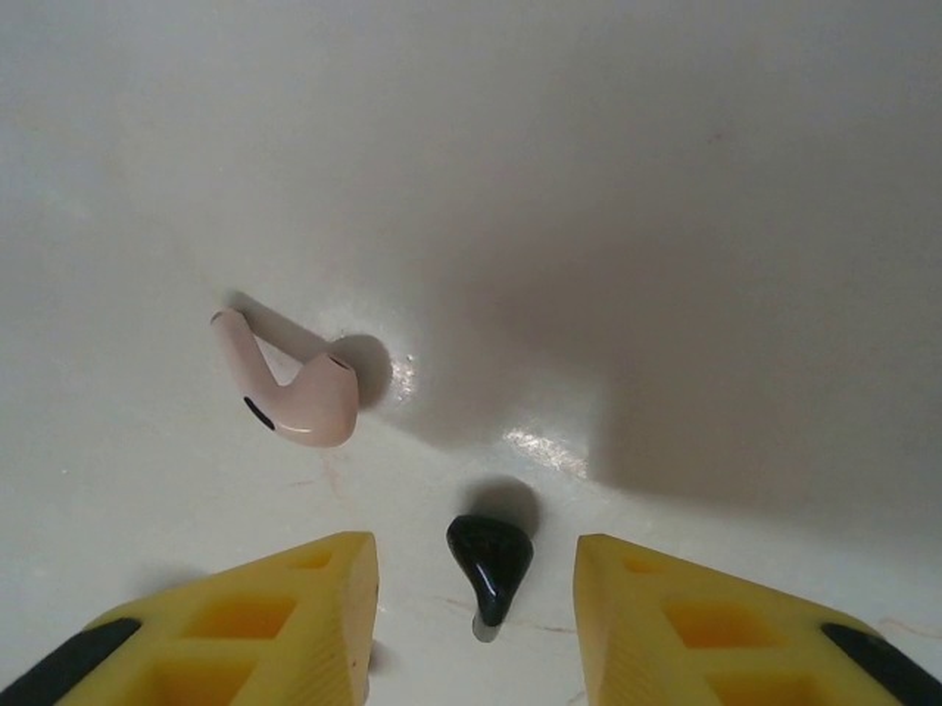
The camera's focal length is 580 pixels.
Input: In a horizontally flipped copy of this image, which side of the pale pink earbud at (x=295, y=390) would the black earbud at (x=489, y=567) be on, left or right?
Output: left
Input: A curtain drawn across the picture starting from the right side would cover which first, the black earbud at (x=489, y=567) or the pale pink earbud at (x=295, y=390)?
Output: the black earbud
